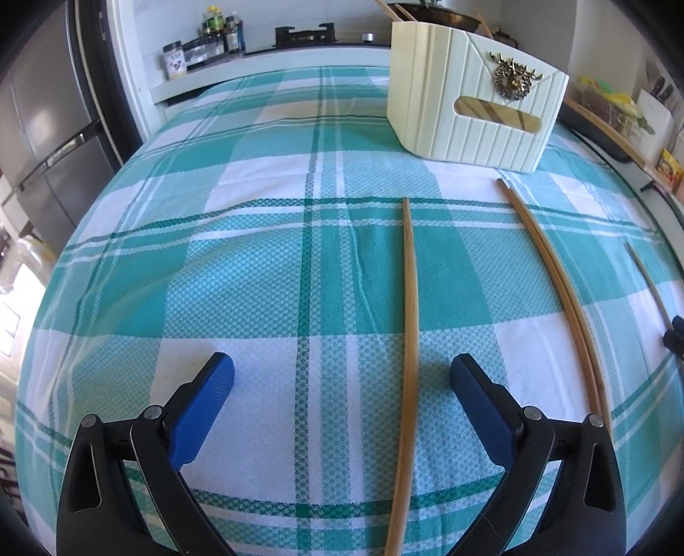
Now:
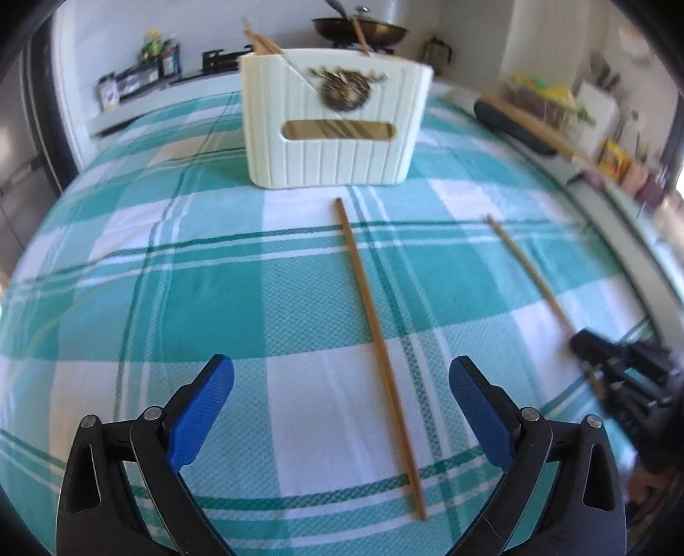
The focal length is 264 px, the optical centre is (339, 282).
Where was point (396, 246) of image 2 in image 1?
[553, 230]
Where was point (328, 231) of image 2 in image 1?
[501, 208]
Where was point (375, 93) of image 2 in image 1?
[532, 88]
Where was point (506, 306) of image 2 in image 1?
[624, 290]
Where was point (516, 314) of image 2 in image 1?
[630, 298]
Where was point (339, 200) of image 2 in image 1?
[499, 180]
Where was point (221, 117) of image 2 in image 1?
[322, 86]
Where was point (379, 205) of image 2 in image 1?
[527, 190]
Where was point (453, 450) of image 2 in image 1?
[613, 403]
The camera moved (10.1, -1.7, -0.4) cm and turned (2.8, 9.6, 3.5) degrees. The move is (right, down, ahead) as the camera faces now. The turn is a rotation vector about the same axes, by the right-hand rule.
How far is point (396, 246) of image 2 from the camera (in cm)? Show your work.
Same point in image 1: (553, 230)
Lens distortion: too large to triangulate
Depth by eye ≈ 19.5 cm
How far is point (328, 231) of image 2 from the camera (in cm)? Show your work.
Same point in image 1: (501, 208)
Lens distortion: too large to triangulate
Depth by eye ≈ 19.9 cm
